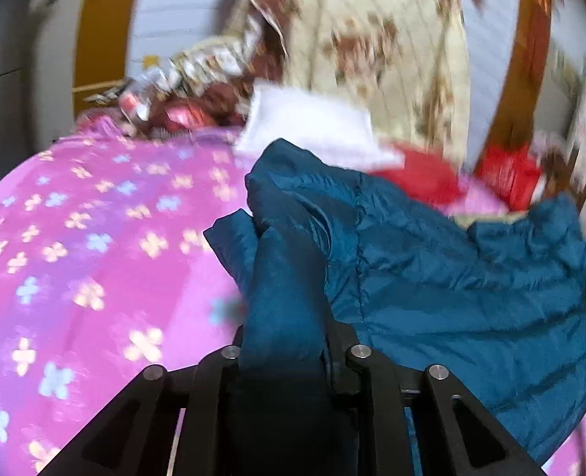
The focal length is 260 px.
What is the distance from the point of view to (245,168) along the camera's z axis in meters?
0.52

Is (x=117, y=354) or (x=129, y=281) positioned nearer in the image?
(x=117, y=354)

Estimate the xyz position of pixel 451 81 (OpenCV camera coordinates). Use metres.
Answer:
(0.580, -0.582, 0.684)

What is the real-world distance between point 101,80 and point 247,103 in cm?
77.1

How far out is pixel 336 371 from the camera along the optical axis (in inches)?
2.81

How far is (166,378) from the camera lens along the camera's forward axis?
63 mm

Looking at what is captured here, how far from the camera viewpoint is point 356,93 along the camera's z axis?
32.67 inches

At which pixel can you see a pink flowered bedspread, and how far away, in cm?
[88, 241], 26.7 cm

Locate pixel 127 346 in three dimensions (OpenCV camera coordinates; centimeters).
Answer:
(-15.0, 9.8, 18.3)

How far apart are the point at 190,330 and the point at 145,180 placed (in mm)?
328

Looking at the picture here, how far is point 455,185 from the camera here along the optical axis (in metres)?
0.71

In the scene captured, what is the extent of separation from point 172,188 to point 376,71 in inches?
32.66

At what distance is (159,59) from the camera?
76.8 cm

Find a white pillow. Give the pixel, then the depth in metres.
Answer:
(309, 124), 0.647 metres

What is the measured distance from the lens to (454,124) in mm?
748

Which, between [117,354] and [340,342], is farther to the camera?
[117,354]

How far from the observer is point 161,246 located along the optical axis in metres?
0.29

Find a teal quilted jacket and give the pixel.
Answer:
(442,270)

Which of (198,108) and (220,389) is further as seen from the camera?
(198,108)

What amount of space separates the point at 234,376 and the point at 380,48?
3.411 feet
